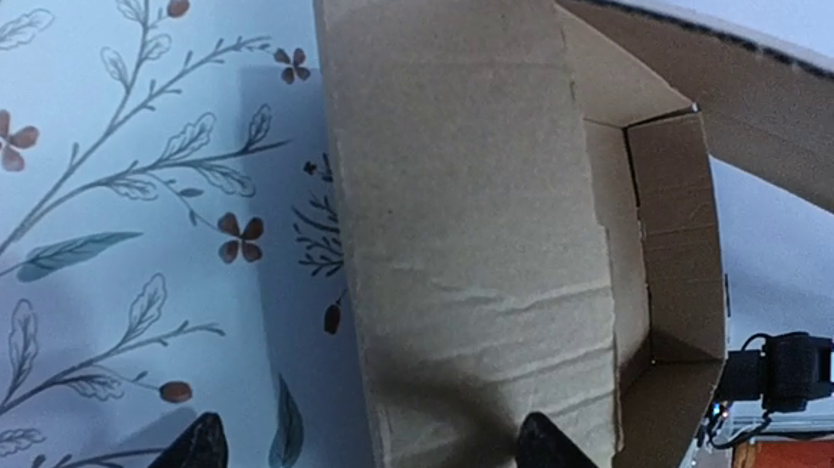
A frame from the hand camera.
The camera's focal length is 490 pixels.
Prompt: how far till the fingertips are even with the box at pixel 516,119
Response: Approximately 48 mm

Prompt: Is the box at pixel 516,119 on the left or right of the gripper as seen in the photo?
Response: Right

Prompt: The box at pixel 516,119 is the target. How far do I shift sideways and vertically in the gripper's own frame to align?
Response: Right: 35 mm, then up: 55 mm

